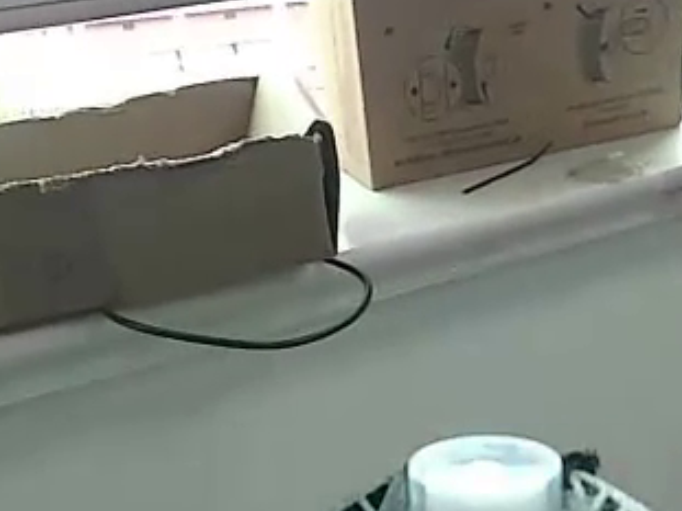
### distance from camera to the surface at (281, 130)? I need it in inches. Round it.
I'd estimate 16 inches.

### Let me know whether the surface at (674, 134) is farther from the camera than 40 inches. Reply YES or NO.
NO

### Based on this photo, what's the distance between the surface at (281, 130) and the surface at (176, 152)? I need it in inches. Round it.
Somewhere around 3 inches.

### I want to know how far the surface at (356, 167) is from the camera. I need it in inches. Round it.
The depth is 20 inches.

### delta depth the surface at (169, 33) vs the surface at (176, 152)? I need it in inches. Round it.
It's 18 inches farther away.

